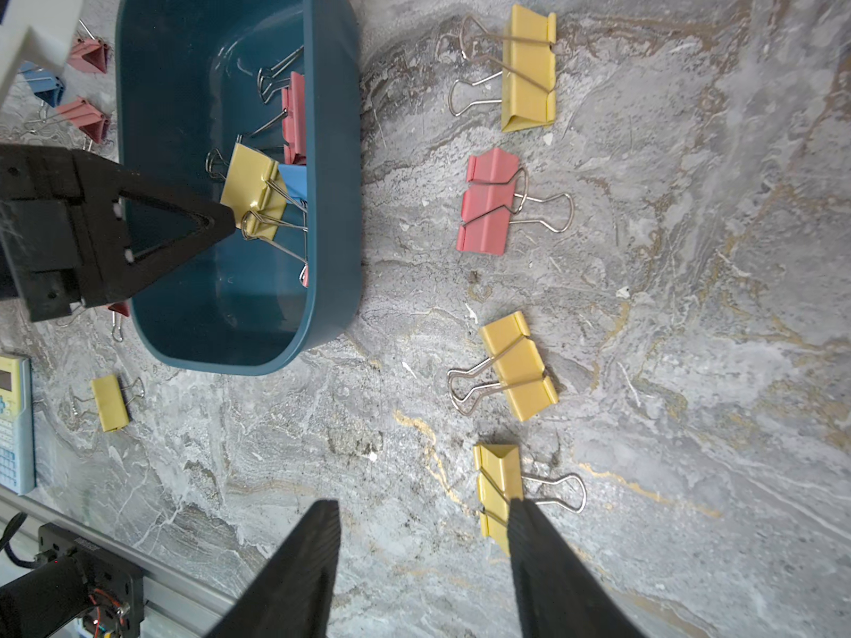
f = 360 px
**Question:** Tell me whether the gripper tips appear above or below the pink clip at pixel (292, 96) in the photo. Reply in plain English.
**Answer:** The gripper tips appear below the pink clip at pixel (292, 96) in the photo.

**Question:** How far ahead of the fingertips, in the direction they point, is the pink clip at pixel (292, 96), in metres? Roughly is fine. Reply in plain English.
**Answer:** The fingertips would draw level with the pink clip at pixel (292, 96) after a forward move of 0.21 metres.

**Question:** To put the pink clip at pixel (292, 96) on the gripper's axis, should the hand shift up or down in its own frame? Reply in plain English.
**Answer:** To aim directly at the pink clip at pixel (292, 96), the end effector must shift, in its own frame, up.

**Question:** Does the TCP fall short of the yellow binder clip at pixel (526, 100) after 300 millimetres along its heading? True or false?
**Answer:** false

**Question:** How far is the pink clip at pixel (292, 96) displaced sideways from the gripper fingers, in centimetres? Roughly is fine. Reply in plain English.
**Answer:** The sideways correction needed to align the end effector with the pink clip at pixel (292, 96) is 9 centimetres to the left.

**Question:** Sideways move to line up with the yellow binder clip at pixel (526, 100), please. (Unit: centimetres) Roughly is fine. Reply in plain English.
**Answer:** Laterally, the yellow binder clip at pixel (526, 100) lies away from the gripper tips by 5 centimetres to the right.

